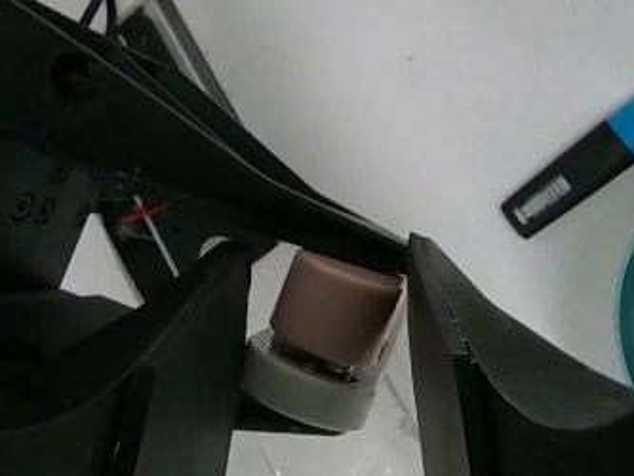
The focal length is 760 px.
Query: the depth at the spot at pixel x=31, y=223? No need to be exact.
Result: 17 centimeters.
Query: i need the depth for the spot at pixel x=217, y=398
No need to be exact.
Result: 12 centimeters.
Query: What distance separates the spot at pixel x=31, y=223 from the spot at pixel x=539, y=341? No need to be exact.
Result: 12 centimeters.
